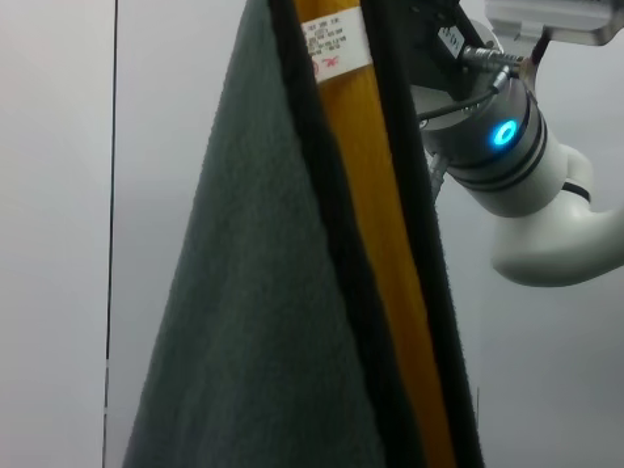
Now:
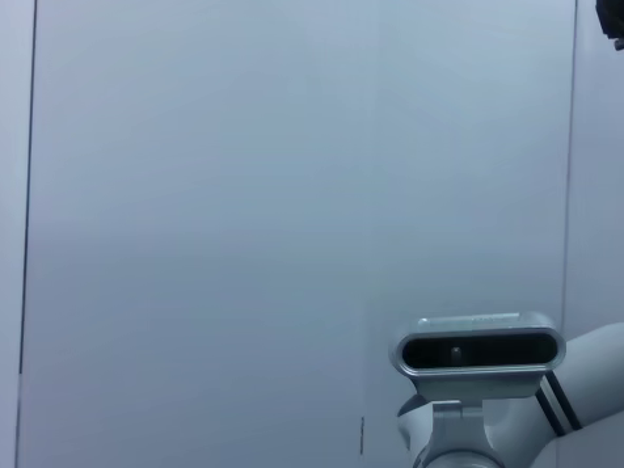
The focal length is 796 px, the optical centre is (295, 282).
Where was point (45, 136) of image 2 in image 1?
[134, 80]
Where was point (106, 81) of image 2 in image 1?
[199, 18]
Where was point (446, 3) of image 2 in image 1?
out of view
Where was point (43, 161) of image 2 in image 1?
[133, 107]
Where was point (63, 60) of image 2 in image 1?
out of view
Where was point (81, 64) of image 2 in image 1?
[172, 0]
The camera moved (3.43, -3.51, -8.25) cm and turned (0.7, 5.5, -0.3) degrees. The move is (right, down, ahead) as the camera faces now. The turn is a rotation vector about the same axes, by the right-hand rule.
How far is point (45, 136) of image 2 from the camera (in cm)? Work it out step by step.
In image 1: (134, 80)
Lens distortion: small
Without the rotation = (134, 80) rotated by (-0.7, -5.5, 0.3) degrees = (54, 84)
Disparity in y = 84 - 136 = -52 px
Pixels from centre = 84 - 282 = -198 px
Depth = (focal length * move down - pixels from centre * move ahead) / disparity = (796 * (-3.51) - (-198) * (-8.25)) / (-52) = (-2793.96 - 1633.5) / (-52) = -4427.46 / (-52) = 85.1 cm
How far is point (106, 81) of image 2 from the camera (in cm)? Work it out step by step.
In image 1: (199, 18)
Lens distortion: small
Without the rotation = (199, 18) rotated by (-0.7, -5.5, 0.3) degrees = (122, 24)
Disparity in y = 24 - 81 = -57 px
Pixels from centre = 24 - 282 = -258 px
Depth = (focal length * move down - pixels from centre * move ahead) / disparity = (796 * (-3.51) - (-258) * (-8.25)) / (-57) = (-2793.96 - 2128.5) / (-57) = -4922.46 / (-57) = 86.4 cm
